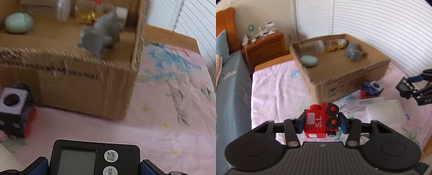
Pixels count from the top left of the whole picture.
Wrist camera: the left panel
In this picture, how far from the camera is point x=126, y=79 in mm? about 199 mm
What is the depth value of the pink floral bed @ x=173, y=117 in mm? about 260 mm
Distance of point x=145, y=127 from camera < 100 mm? no
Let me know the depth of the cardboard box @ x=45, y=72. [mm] about 207 mm
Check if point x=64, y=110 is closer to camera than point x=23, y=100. no
